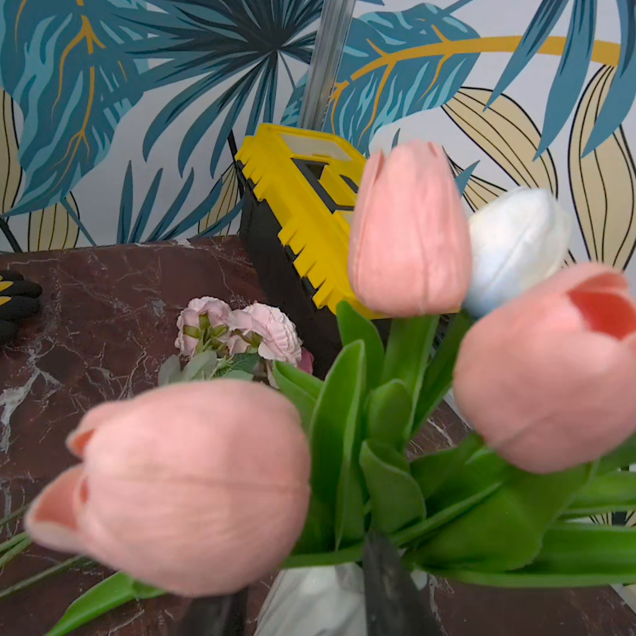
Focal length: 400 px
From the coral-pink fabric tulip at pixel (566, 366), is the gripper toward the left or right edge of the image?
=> Left.
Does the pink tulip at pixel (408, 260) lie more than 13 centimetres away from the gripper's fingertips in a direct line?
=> No.
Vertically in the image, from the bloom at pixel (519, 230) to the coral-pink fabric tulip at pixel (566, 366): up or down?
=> Down.
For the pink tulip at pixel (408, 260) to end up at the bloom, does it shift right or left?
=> Right.
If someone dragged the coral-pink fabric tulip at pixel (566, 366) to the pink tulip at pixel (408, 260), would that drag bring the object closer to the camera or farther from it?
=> Farther.
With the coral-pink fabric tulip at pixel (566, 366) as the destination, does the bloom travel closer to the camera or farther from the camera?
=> Closer.
